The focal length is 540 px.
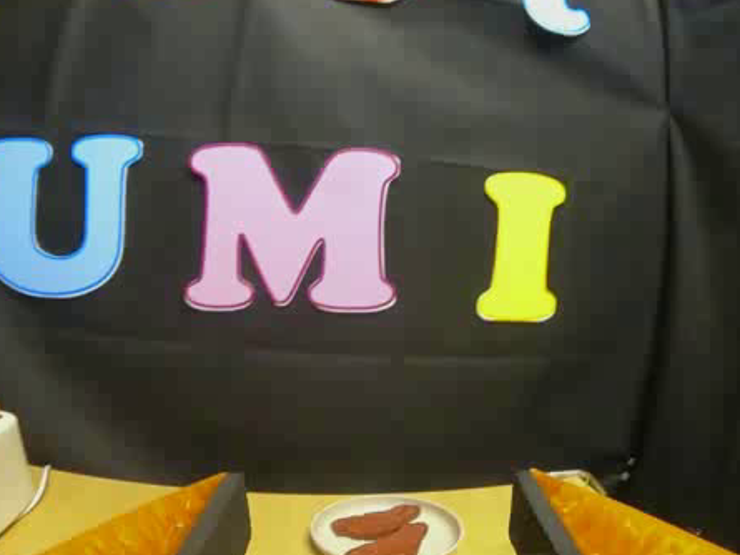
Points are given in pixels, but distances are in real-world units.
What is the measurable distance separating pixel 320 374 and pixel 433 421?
21.5 centimetres

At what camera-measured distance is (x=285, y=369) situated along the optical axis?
0.851 meters

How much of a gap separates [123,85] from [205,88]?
14.4 cm

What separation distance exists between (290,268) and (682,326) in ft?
2.443

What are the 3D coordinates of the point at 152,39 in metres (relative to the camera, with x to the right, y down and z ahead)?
(-0.376, -0.460, 0.792)

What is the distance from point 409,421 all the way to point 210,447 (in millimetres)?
337

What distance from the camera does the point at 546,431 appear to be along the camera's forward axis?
0.934m

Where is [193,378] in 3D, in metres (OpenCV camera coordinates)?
(-0.282, 0.186, 0.829)

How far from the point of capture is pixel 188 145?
813 millimetres

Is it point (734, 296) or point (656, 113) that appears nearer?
point (734, 296)

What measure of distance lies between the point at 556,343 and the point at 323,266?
44.0 centimetres

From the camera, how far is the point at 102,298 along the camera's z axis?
80.1 centimetres

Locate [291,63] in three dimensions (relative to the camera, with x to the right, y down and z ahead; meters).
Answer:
(-0.133, -0.404, 0.833)

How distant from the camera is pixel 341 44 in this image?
2.772ft

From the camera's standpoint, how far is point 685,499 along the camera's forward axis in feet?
2.816

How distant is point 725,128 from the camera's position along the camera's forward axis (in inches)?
33.12

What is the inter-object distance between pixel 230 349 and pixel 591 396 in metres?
0.657

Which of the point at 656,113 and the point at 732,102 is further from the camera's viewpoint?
the point at 656,113

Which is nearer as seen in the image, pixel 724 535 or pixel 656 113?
pixel 724 535

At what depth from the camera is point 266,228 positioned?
83.8 centimetres

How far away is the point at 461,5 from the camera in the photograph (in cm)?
87.6
